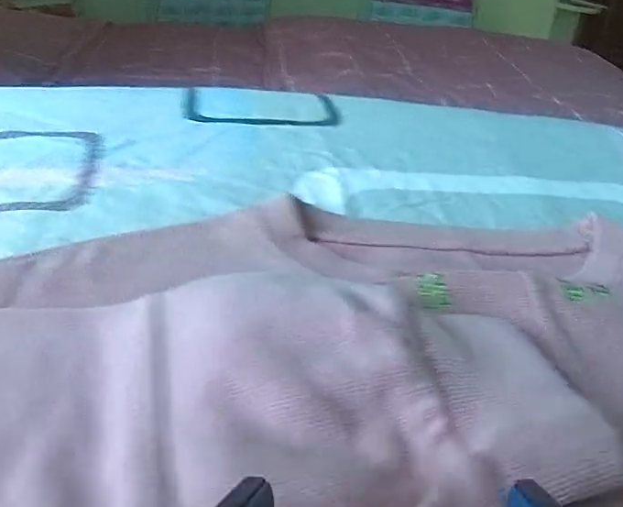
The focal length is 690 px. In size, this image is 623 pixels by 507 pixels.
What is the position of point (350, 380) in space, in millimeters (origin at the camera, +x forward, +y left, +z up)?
(215, -12, -40)

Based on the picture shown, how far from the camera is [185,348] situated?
0.234 m

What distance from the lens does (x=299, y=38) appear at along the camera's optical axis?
1.578 metres

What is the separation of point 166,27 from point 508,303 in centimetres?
168.9

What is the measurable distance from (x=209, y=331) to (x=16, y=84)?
4.101 ft

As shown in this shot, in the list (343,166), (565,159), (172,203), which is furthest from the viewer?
(565,159)

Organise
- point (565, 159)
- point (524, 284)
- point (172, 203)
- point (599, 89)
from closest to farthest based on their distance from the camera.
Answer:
point (524, 284) < point (172, 203) < point (565, 159) < point (599, 89)

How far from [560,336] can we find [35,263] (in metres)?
0.225

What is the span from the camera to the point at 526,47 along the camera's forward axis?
1815 millimetres

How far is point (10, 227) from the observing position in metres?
0.304

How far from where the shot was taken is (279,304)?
24.2cm

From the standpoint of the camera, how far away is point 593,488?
188mm

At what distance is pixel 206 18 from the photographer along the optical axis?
7.564 feet

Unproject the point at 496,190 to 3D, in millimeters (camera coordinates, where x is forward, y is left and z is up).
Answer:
(394, -108, 39)

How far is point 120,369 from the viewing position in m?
0.228

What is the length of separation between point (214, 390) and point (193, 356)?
19 mm

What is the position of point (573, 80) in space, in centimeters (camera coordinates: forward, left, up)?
(154.3, -62.2, 43.5)

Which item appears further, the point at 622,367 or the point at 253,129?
the point at 253,129

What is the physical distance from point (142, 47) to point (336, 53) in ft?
1.619

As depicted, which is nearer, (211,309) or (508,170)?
(211,309)

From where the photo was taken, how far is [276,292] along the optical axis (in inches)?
9.73

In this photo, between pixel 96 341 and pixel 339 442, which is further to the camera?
pixel 96 341

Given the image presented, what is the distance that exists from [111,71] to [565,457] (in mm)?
1430
